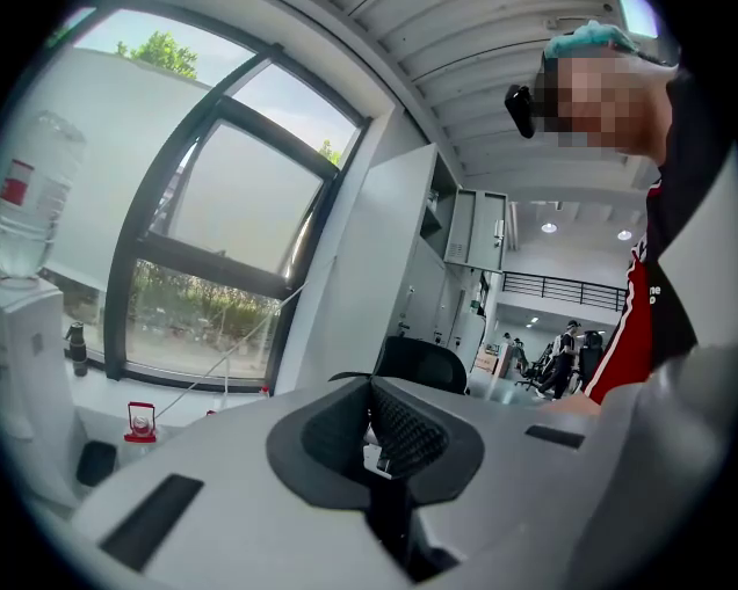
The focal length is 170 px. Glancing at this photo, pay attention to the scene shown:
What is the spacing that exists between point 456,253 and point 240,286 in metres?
1.109

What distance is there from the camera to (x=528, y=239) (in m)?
4.962

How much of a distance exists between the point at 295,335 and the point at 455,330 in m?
0.951

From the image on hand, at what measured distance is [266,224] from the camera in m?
0.968

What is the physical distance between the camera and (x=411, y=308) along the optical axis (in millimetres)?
607

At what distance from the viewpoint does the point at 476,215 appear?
0.731 meters

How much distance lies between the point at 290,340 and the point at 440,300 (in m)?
0.847

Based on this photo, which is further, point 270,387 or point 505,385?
point 505,385

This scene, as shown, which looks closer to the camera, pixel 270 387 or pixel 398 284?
pixel 398 284

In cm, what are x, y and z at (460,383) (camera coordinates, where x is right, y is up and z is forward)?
(30.9, -30.3, 52.5)

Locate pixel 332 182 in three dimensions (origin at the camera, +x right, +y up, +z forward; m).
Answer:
(-0.250, 0.766, 1.061)

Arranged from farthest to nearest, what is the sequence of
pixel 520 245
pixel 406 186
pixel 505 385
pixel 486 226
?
pixel 520 245 → pixel 505 385 → pixel 486 226 → pixel 406 186

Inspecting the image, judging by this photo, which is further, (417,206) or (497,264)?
(497,264)

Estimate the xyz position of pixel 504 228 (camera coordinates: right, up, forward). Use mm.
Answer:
(632, 309, 672)

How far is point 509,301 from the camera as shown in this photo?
16.953 feet

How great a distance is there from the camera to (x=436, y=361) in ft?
1.781

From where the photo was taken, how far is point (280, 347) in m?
1.006

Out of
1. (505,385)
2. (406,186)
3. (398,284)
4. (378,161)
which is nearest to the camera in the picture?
(398,284)

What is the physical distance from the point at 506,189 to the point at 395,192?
5.711 ft

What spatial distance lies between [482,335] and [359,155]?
74.98 inches

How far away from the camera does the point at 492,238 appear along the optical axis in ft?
2.257

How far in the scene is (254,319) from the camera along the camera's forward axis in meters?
0.969

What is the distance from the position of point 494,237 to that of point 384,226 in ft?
1.702
